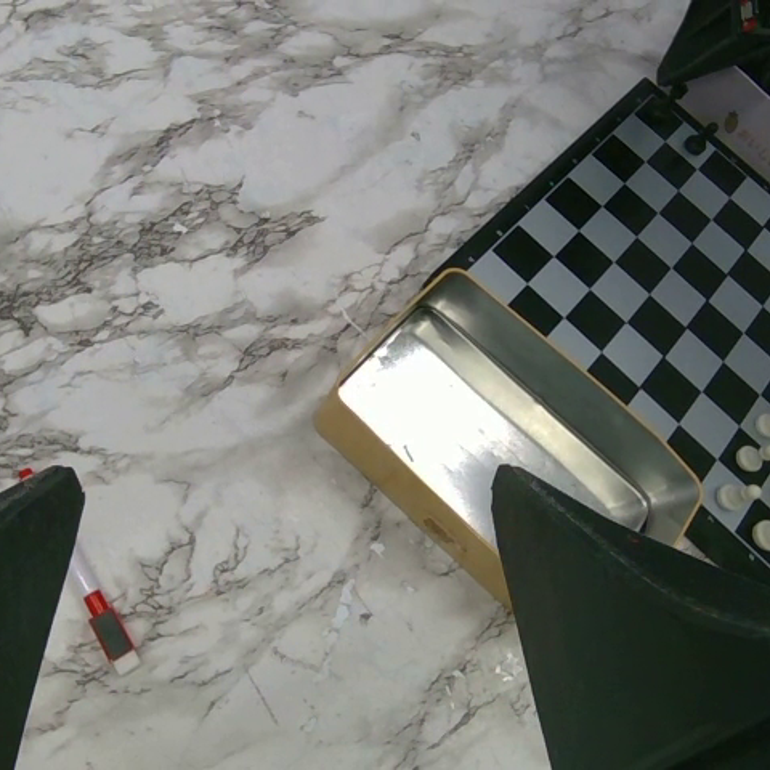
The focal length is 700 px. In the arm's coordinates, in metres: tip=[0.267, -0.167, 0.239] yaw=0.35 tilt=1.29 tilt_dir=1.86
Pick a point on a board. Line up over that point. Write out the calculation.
Board: at (653, 257)
Going straight down, the gripper lands at: (212, 606)
Error right in the picture ≈ 0.286 m
Error up in the picture ≈ 0.231 m
Picture right, in the arm's axes = (cos(yaw), sin(yaw)) = (cos(0.35), sin(0.35)) = (0.939, 0.343)
Picture up, in the arm's axes = (-sin(yaw), cos(yaw)) = (-0.343, 0.939)
Move = error right × picture right + error up × picture up = 0.286 × (0.939, 0.343) + 0.231 × (-0.343, 0.939) = (0.189, 0.315) m
Target = tip + move = (0.267, -0.167) + (0.189, 0.315) = (0.456, 0.148) m
Length of the move = √(0.189² + 0.315²) = 0.367 m
Lined up to begin with (within 0.02 m)? 0.367 ≥ 0.02, so no
